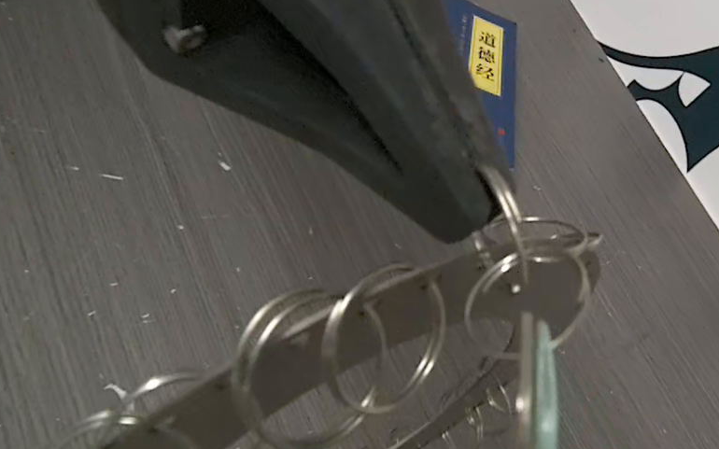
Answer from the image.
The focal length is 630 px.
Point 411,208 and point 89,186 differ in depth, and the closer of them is point 411,208.
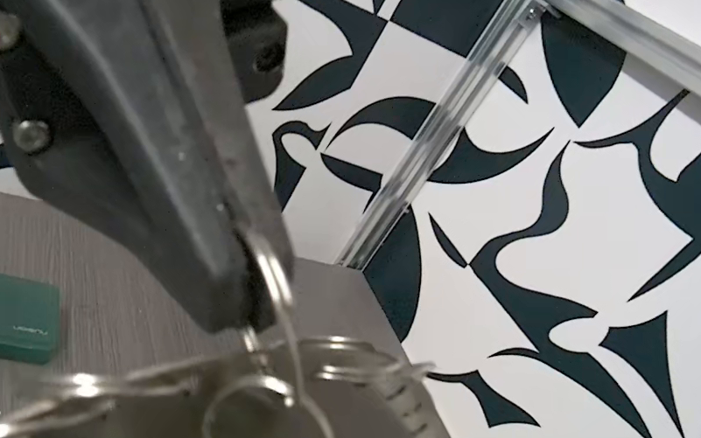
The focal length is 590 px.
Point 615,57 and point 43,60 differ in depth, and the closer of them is point 43,60.
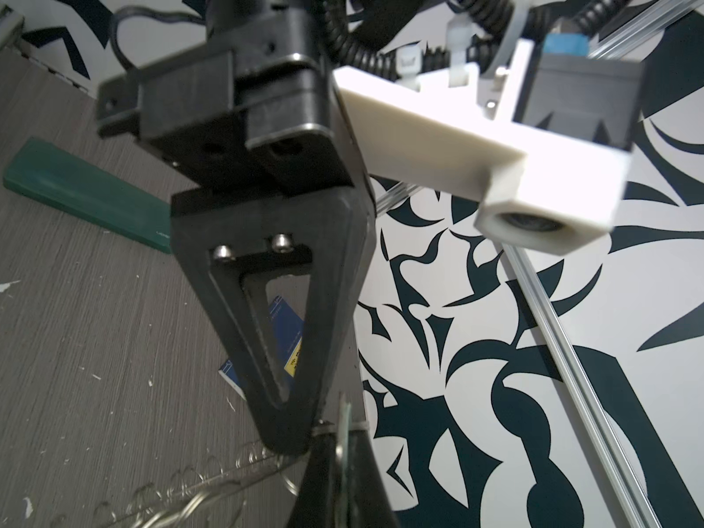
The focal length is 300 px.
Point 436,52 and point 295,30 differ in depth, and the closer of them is point 295,30.
